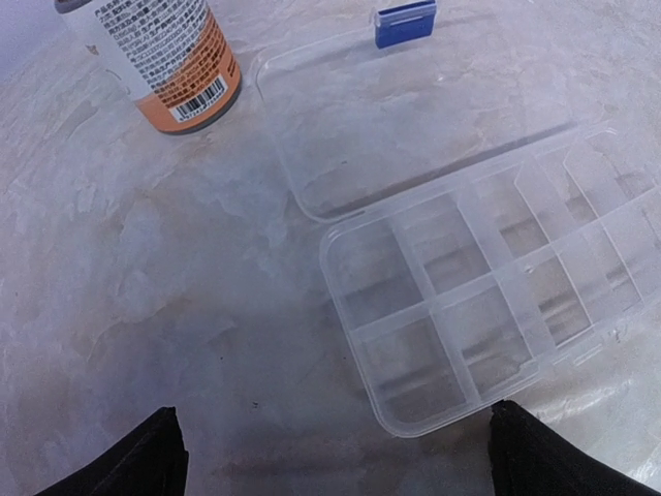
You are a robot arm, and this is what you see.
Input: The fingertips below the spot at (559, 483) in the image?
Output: No.
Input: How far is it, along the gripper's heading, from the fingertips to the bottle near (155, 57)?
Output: Close to 7.3 centimeters.
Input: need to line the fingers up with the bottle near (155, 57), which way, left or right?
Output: Left, I think.
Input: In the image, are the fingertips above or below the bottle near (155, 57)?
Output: In the image, the fingertips are below the bottle near (155, 57).
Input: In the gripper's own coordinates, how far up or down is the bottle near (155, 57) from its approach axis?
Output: The gripper should go 10.2 centimeters up.
